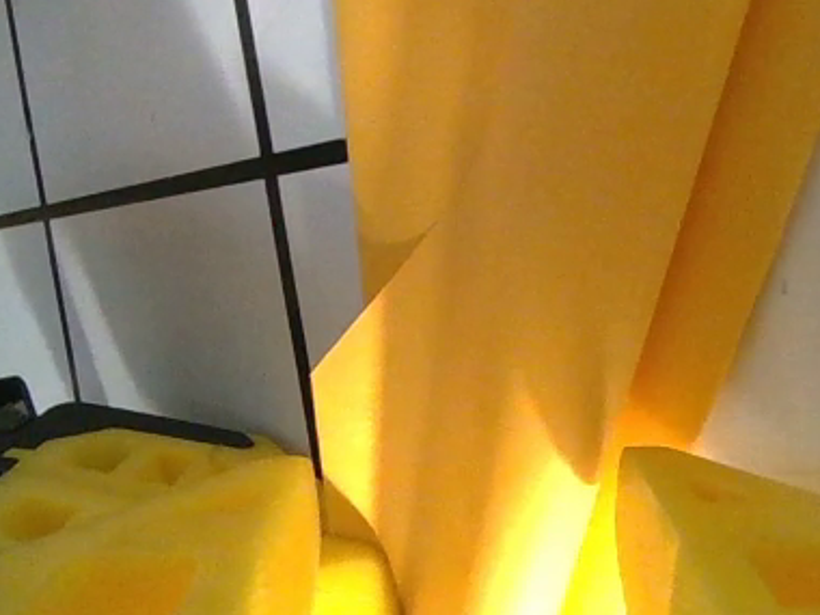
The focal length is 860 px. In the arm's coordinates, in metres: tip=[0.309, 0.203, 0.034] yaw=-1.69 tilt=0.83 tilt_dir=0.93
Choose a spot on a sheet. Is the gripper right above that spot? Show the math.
Sheet: pixel (618, 89)
Where the gripper would land: (533, 462)
Error right in the picture ≈ 0.013 m
Error up in the picture ≈ 0.045 m
Picture right, in the arm's axes = (cos(yaw), sin(yaw)) = (cos(-1.69), sin(-1.69)) = (-0.119, -0.993)
Picture up, in the arm's axes = (-sin(yaw), cos(yaw)) = (0.993, -0.119)
Move = error right · picture right + error up · picture up = 0.013 · (-0.119, -0.993) + 0.045 · (0.993, -0.119) = (0.043, -0.018) m
Goal = tip + move = (0.309, 0.203) + (0.043, -0.018) = (0.352, 0.185) m
Length of the move = √(0.043² + (-0.018)²) = 0.047 m
Lined up (within 0.02 m)? 0.047 ≥ 0.02, so no
